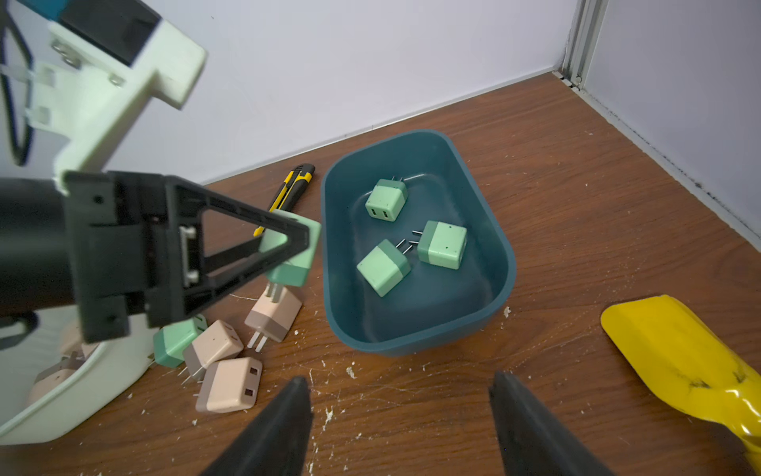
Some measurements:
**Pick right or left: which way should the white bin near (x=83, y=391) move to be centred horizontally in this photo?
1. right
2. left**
1

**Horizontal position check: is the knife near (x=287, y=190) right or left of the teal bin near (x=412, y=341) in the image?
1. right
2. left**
2

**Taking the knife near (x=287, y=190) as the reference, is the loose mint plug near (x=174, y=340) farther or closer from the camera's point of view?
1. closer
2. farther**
1

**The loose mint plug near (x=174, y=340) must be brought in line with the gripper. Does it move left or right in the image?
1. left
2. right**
2

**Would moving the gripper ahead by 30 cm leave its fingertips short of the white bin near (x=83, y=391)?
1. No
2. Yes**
1

